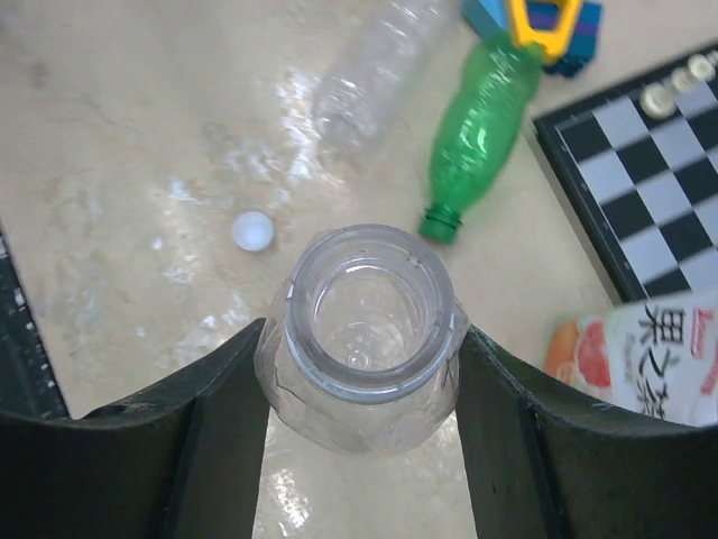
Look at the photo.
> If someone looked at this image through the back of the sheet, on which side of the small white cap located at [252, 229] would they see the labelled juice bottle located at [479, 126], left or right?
left
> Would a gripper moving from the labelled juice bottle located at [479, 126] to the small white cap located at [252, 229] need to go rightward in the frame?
no
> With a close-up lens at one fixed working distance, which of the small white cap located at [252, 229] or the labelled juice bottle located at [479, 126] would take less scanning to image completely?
the small white cap
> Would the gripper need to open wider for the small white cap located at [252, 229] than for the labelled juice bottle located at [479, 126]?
no
